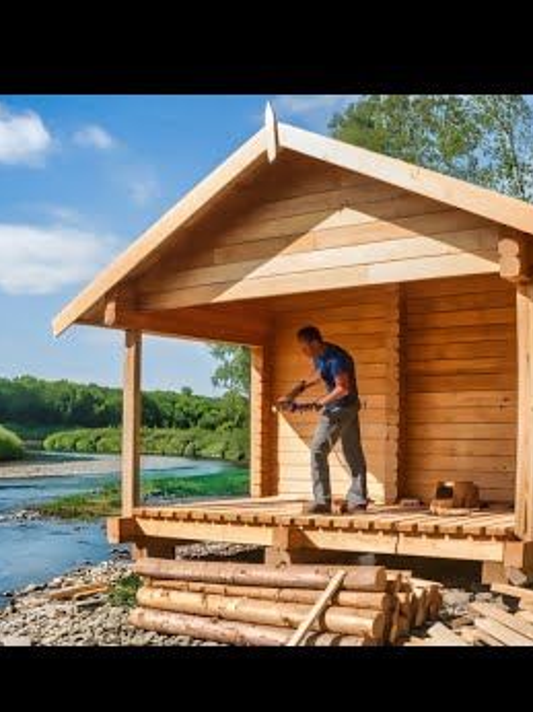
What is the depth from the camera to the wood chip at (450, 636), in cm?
615.6
